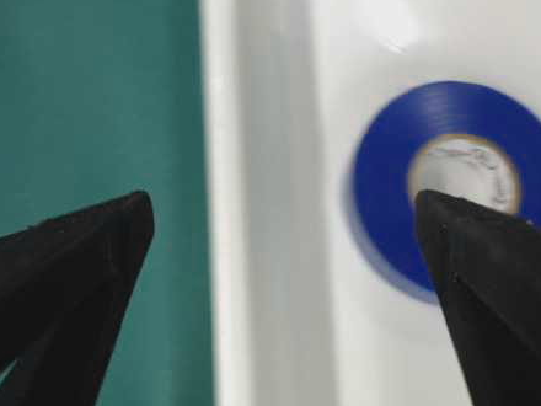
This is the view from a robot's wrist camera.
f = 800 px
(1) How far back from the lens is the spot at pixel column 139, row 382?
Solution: About 25.6 cm from the camera.
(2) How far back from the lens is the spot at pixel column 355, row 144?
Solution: About 28.3 cm from the camera.
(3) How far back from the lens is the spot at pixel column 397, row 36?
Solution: About 29.6 cm from the camera.
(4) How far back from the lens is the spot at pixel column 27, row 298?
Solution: About 10.1 cm from the camera.
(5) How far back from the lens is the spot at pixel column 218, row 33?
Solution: About 24.3 cm from the camera.
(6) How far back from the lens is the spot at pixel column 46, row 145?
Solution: About 27.2 cm from the camera.
